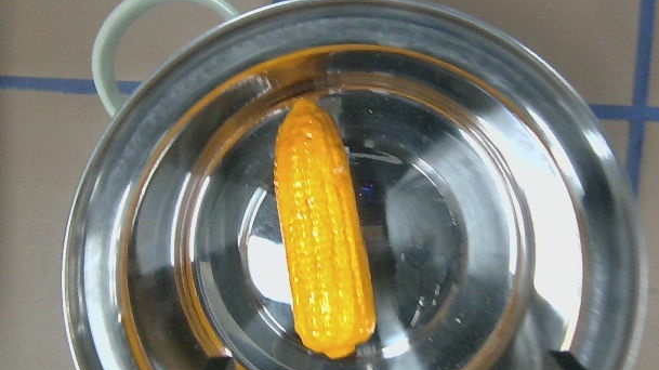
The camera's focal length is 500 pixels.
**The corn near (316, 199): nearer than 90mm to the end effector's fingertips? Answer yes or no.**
No.

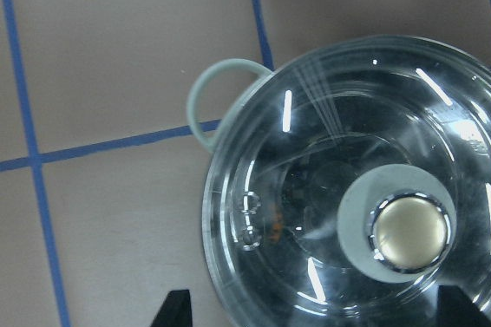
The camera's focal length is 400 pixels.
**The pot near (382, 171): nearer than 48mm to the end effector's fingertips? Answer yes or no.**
No.

